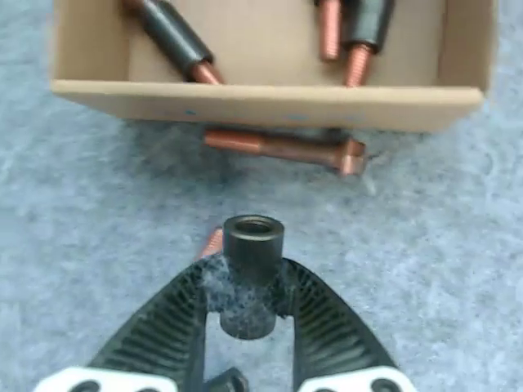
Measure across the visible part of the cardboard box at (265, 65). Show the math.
Physical size ≈ 15.3 cm
Endpoints: (53, 65), (490, 65)
Apparent size = 490 − 53 = 437 px
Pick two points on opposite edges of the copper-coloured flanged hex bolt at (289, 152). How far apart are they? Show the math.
Physical size ≈ 7.2 cm
Endpoints: (211, 146), (365, 158)
Apparent size = √((365 − 211)² + (158 − 146)²) = 154 px
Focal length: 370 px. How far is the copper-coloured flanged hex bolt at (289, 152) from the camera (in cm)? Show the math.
Depth = focal length × physical size / apparent size = 370 × 7.2 / 154 = 17.3 cm
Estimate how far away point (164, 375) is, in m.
0.078
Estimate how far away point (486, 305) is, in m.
0.161
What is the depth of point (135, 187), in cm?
18.6
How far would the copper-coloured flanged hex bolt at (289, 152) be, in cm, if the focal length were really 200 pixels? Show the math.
Depth = focal length × physical size / apparent size = 200 × 7.2 / 154 = 9.4 cm
